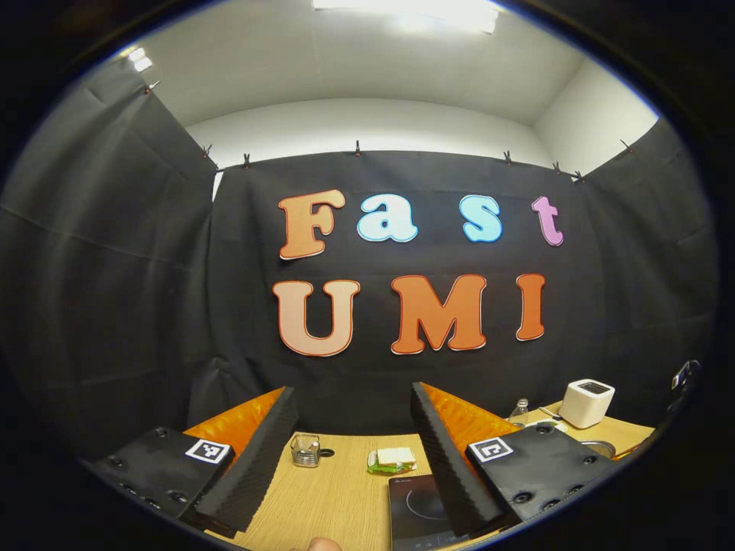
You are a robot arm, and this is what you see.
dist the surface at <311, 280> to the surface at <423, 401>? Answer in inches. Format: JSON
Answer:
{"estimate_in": 33.1}
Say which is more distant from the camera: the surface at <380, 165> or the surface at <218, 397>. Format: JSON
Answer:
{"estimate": "surface at <380, 165>"}
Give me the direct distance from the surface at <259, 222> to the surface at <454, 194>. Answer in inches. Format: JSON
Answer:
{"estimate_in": 35.0}
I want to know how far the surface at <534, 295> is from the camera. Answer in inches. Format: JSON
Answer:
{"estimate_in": 34.3}
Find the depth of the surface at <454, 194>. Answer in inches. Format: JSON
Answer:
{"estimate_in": 39.2}
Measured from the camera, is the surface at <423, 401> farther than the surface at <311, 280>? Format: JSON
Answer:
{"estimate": false}
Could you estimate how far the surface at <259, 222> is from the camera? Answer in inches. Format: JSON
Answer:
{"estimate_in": 39.5}
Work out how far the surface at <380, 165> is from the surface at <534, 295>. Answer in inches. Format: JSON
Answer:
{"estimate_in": 37.9}
